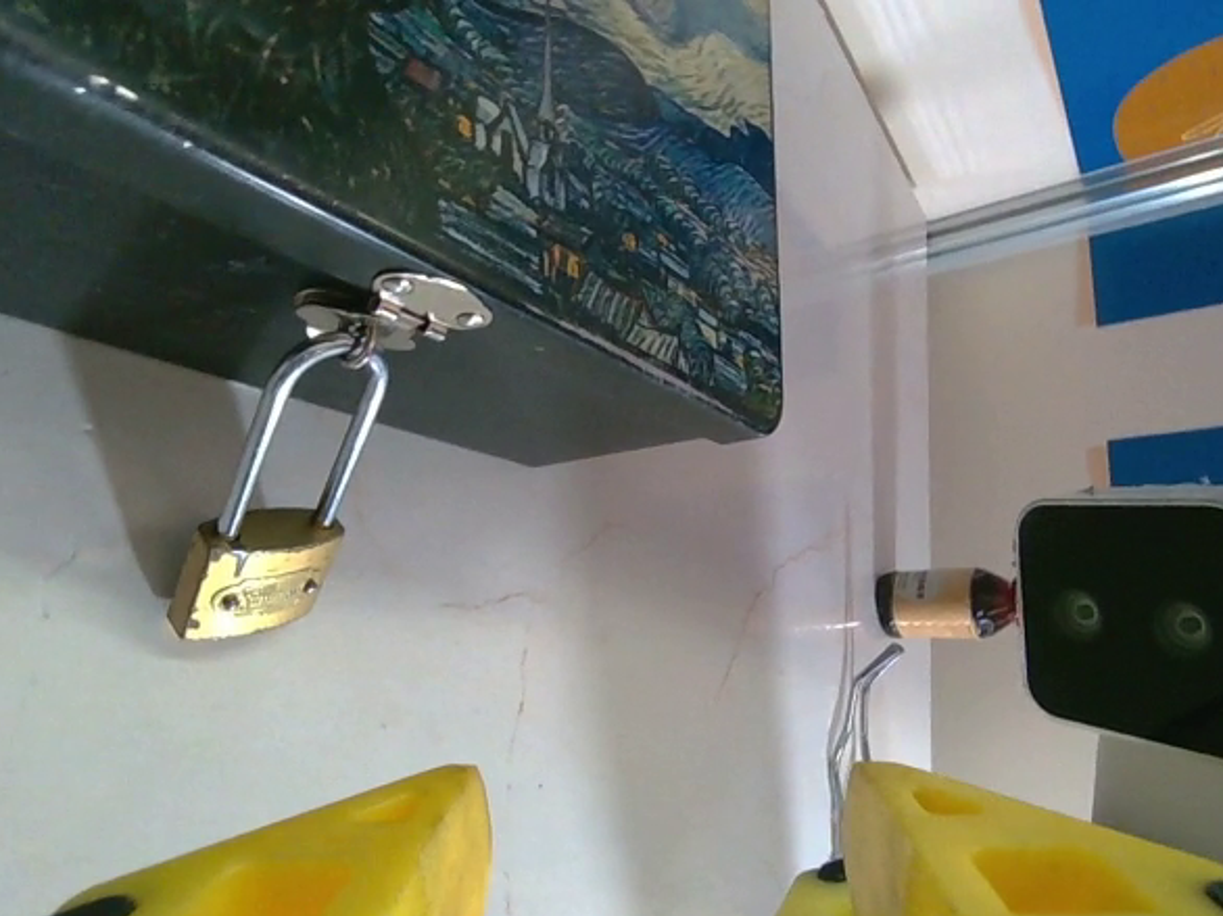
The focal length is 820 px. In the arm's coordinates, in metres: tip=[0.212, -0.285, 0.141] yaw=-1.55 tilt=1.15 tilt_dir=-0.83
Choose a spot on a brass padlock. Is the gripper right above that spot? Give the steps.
Brass padlock: at (251, 579)
Going straight down, the gripper lands at: (107, 752)
Error right in the image ≈ 0.013 m
Error up in the image ≈ 0.034 m
Image right, in the arm's axes = (cos(yaw), sin(yaw)) = (cos(-1.55), sin(-1.55)) = (0.021, -1.000)
Image up, in the arm's axes = (-sin(yaw), cos(yaw)) = (1.000, 0.021)
Move = error right × image right + error up × image up = 0.013 × (0.021, -1.000) + 0.034 × (1.000, 0.021) = (0.034, -0.012) m
New position = tip + move = (0.212, -0.285) + (0.034, -0.012) = (0.246, -0.297) m
Distance to move = √(0.034² + (-0.012)²) = 0.036 m
Lined up (within 0.02 m)? 0.036 ≥ 0.02, so no
